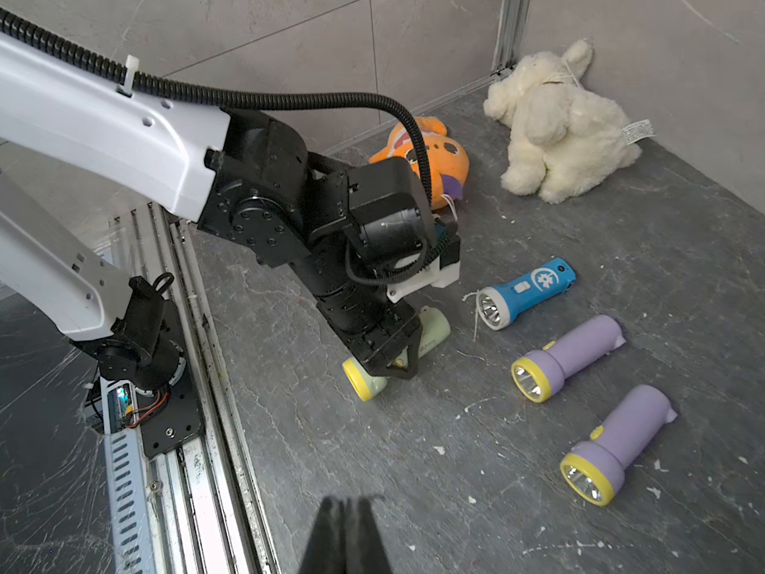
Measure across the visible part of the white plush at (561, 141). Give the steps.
Real size: about 21.0 cm
Edges: (529, 56), (581, 193)
Size in pixels = sqrt((581 - 529)^2 + (193 - 56)^2) = 147 px
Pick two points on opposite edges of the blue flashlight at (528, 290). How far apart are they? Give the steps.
Real size: about 12.0 cm
Edges: (479, 315), (571, 269)
Size in pixels = sqrt((571 - 479)^2 + (315 - 269)^2) = 103 px
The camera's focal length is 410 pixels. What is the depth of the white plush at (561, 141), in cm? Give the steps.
Depth = focal length * real size / size in pixels = 410 * 21.0 / 147 = 58.6 cm
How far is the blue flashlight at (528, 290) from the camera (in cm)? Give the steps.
Depth = focal length * real size / size in pixels = 410 * 12.0 / 103 = 47.8 cm
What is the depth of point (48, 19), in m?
0.505
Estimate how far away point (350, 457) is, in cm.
44.4
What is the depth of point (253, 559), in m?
0.410
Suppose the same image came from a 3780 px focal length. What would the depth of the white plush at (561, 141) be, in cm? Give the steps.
Depth = focal length * real size / size in pixels = 3780 * 21.0 / 147 = 540.0 cm
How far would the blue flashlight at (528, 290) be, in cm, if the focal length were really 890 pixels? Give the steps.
Depth = focal length * real size / size in pixels = 890 * 12.0 / 103 = 103.7 cm
